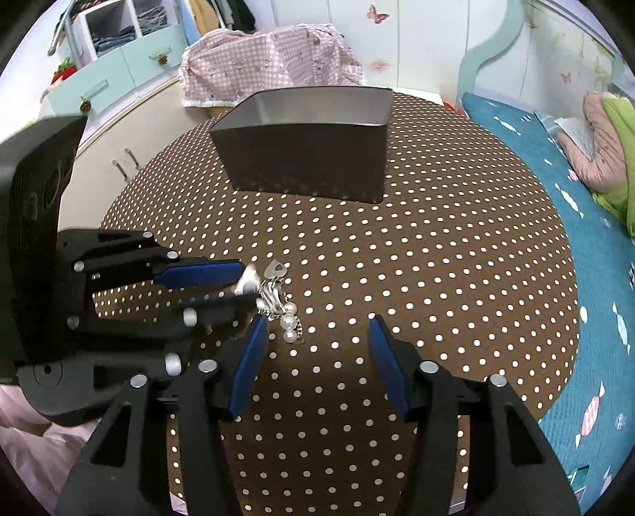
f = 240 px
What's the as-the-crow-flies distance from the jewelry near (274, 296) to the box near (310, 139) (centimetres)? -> 10.7 cm
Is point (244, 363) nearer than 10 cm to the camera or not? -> yes
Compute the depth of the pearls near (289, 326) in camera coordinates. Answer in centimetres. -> 13.7 cm
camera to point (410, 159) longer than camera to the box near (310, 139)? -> yes
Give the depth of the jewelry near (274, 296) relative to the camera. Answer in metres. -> 0.149 m
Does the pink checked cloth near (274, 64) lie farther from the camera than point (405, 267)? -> yes
